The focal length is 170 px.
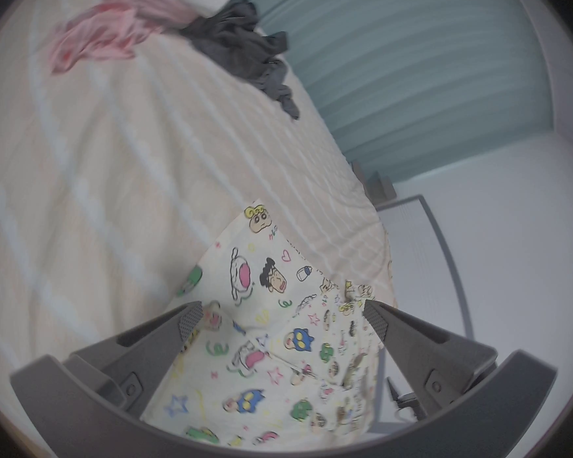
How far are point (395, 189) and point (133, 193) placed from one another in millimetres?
1724

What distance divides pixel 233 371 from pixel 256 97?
0.52 m

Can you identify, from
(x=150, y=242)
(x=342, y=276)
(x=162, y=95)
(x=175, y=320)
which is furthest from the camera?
(x=342, y=276)

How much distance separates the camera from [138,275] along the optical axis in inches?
4.53

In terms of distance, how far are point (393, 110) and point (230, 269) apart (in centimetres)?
149.7

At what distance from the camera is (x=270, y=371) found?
0.575 feet

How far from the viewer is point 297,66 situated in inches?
35.46

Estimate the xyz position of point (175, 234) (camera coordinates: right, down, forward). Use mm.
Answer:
(-111, 7, 151)

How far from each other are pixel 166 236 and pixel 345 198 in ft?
2.25

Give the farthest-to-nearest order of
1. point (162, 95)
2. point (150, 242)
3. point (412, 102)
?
point (412, 102) → point (162, 95) → point (150, 242)

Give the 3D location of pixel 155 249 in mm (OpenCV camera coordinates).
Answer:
(-121, 20, 132)

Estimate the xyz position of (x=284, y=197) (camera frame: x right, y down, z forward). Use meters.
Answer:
(-0.005, -0.062, 0.333)

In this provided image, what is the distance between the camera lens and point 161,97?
0.15m

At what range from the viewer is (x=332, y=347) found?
0.33m

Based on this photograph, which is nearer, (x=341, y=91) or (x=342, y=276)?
(x=342, y=276)

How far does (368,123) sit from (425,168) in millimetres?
704

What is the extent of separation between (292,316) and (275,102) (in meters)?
0.55

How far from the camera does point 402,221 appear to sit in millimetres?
1099

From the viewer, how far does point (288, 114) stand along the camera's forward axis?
488 mm

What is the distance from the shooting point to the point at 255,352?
0.17 meters

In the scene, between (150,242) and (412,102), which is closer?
(150,242)

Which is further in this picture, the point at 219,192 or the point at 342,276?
the point at 342,276

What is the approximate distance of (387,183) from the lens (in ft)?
4.60
